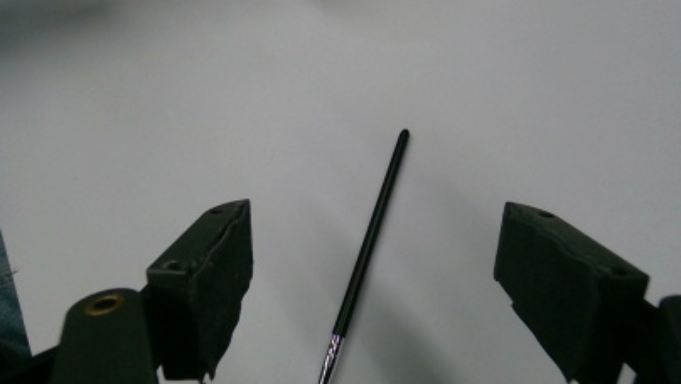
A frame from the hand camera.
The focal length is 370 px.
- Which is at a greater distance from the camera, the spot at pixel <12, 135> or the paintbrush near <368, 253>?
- It would be the spot at pixel <12, 135>.
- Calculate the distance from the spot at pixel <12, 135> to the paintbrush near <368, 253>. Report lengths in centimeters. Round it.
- Around 26 centimeters.
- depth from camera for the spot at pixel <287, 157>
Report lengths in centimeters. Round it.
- Depth: 21 centimeters.
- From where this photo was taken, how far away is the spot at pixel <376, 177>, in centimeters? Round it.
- 19 centimeters, roughly.
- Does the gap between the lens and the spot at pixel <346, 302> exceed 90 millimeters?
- Yes.
